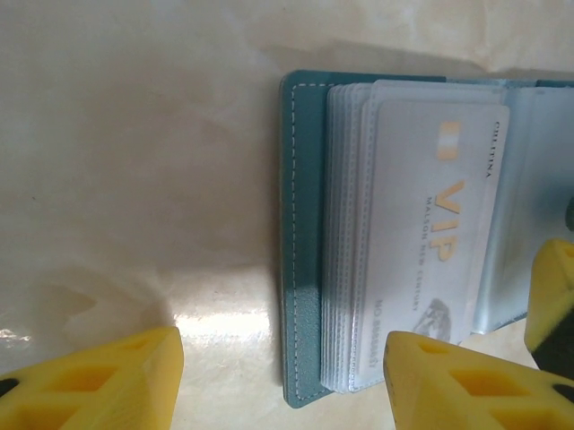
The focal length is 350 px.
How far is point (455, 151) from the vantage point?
0.345 ft

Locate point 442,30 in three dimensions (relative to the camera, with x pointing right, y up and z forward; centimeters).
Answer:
(5.1, 6.0, 11.1)

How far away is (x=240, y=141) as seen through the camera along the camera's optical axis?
9.4 centimetres

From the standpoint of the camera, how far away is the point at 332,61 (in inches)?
3.87

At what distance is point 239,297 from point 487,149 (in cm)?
9.1

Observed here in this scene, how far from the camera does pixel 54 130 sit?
0.08 metres

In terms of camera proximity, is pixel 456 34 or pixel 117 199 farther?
pixel 456 34

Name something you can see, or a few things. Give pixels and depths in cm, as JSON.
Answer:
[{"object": "pale VIP card", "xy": [439, 234], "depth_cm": 11.2}]

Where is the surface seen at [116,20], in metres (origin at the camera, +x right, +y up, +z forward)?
(-0.036, 0.043, 0.076)

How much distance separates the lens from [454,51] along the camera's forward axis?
115 mm

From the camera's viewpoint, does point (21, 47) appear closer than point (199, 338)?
Yes

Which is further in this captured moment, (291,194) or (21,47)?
(291,194)

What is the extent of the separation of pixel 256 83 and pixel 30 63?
0.163 feet

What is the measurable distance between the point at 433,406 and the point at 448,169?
0.07 meters

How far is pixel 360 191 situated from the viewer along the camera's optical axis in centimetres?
9.5

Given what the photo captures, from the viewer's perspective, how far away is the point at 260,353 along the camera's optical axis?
114mm

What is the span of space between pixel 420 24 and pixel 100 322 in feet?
0.41

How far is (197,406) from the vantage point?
0.360 ft
